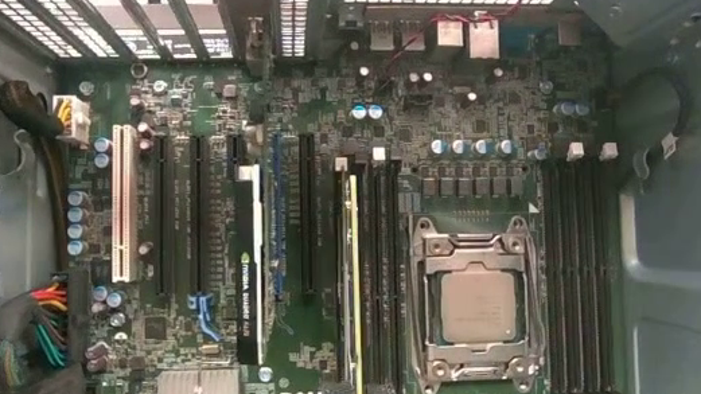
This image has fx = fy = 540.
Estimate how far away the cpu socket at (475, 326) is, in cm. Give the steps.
True span ≈ 8.3 cm
Edge pixels: (471, 235), (478, 380)
Apparent span = √((478 − 471)² + (380 − 235)²) = 145 px
Depth = focal length × true span ÷ apparent span = 540 × 8.3 ÷ 145 = 30.9 cm
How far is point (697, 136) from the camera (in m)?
0.261
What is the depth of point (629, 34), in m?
0.262
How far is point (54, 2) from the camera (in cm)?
22.4
